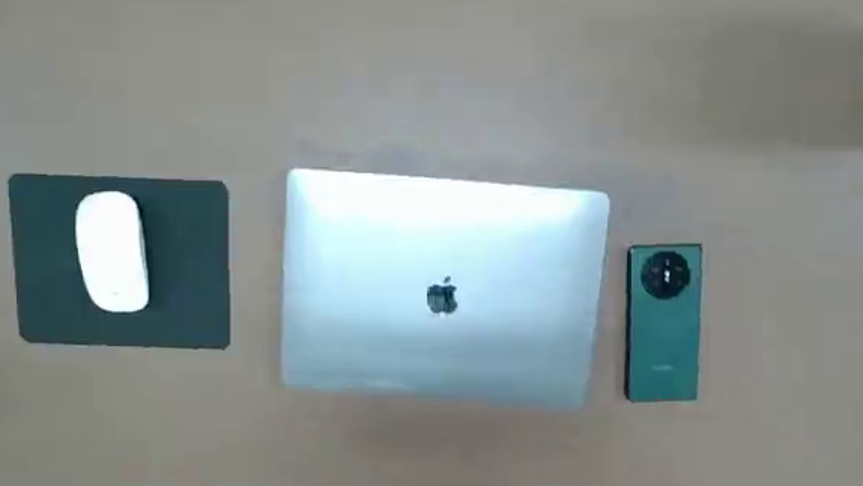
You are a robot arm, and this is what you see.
Input: Need the silver laptop seen at (450, 288)'s length.
Output: 30.2cm.
Input: the white mouse seen at (110, 238), width
Output: 5.9cm.
Input: Can u tell how long the white mouse seen at (110, 238) is
Output: 11.4cm.
Input: How wide must the gripper open to fit around the silver laptop seen at (450, 288)?
Output: 20.7cm.
Input: What's the depth to the white mouse seen at (110, 238)?
Output: 53.3cm.
